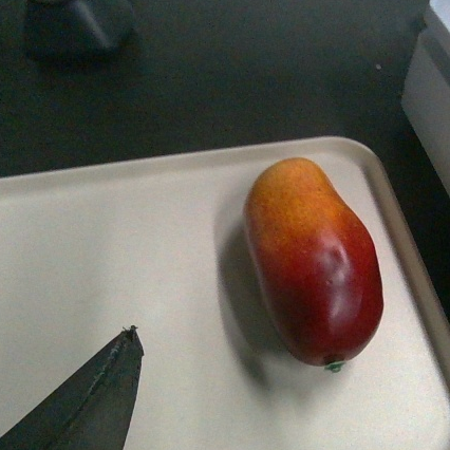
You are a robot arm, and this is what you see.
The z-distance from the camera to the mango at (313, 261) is 19 cm.
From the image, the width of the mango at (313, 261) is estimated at 6 cm.
